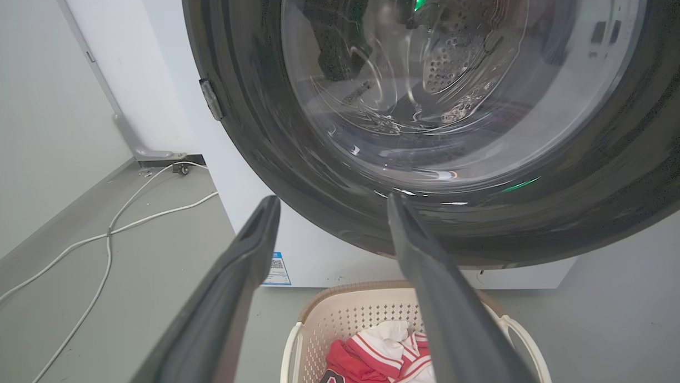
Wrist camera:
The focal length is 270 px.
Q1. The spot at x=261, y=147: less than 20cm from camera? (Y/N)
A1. N

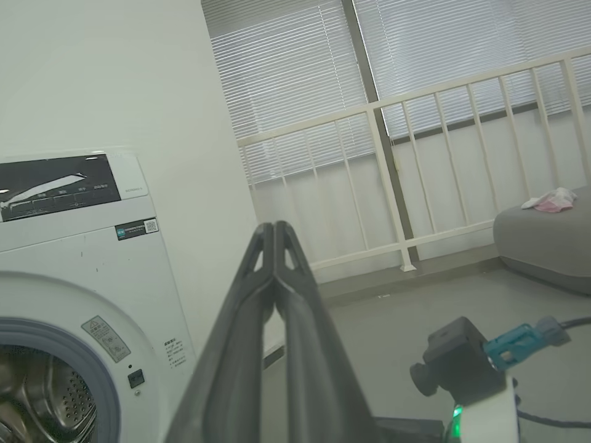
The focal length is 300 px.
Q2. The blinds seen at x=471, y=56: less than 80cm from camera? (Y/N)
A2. N

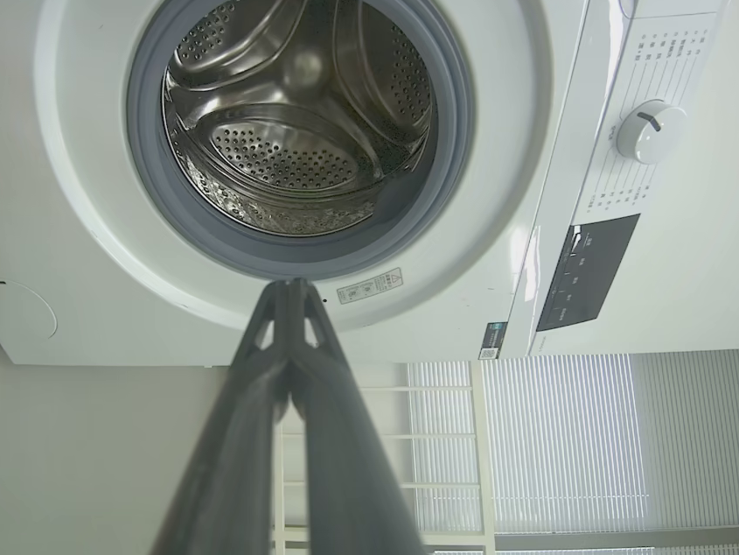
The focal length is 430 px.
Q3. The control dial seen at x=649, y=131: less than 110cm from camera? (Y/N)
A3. Y

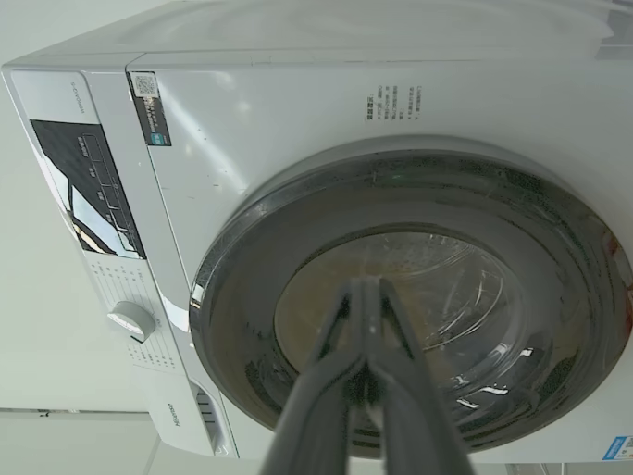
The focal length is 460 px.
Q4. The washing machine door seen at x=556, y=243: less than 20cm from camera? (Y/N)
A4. N

